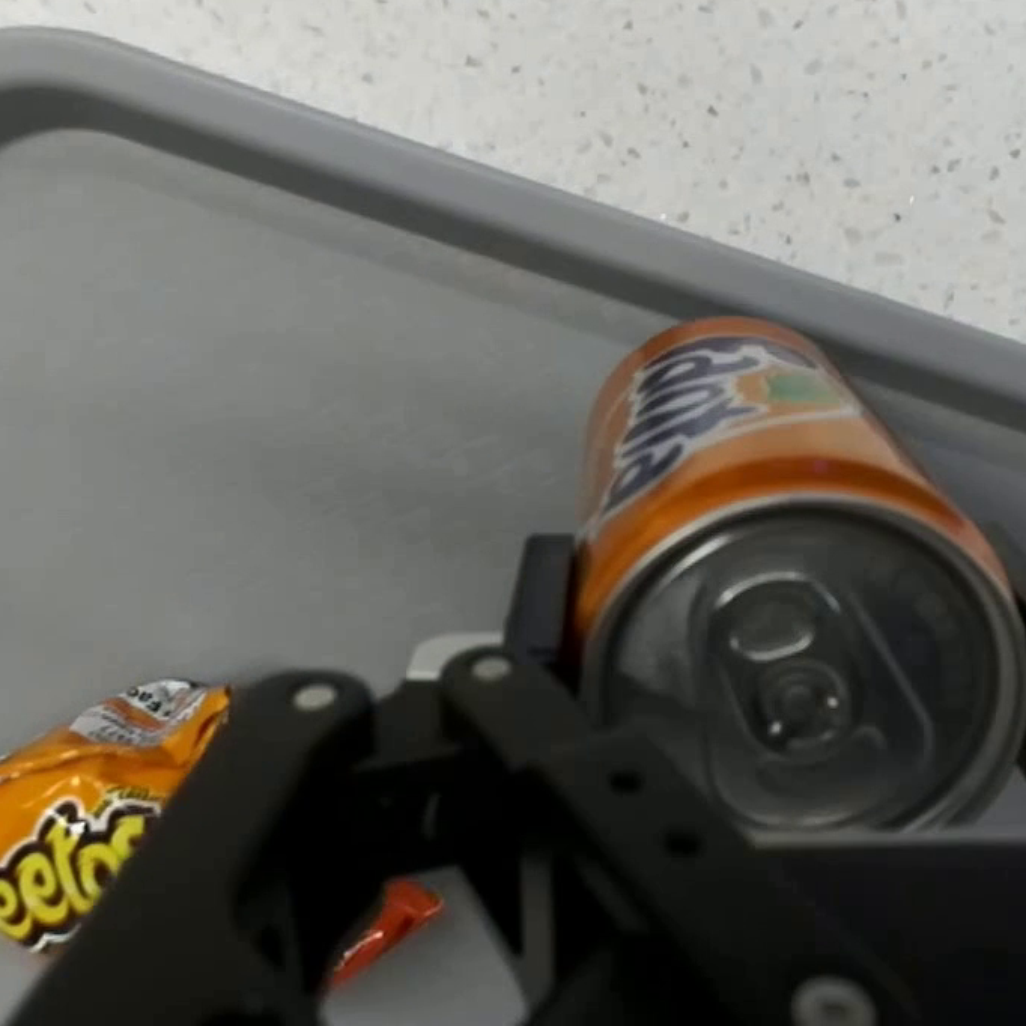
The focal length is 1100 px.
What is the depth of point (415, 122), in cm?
24.2
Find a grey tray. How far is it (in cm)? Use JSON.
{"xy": [212, 336], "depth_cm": 25.7}
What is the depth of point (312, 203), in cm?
24.6
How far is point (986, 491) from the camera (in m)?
0.26
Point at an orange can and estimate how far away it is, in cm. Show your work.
Position in the image: (795, 617)
Edge pixels: (578, 573), (1004, 573)
Size in the image = 1004 - 578 = 426 px
Real size: about 5.3 cm
Distance = focal length * real size / size in the image = 1100 * 5.3 / 426 = 13.7 cm
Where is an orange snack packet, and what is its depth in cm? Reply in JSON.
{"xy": [18, 835], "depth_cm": 23.7}
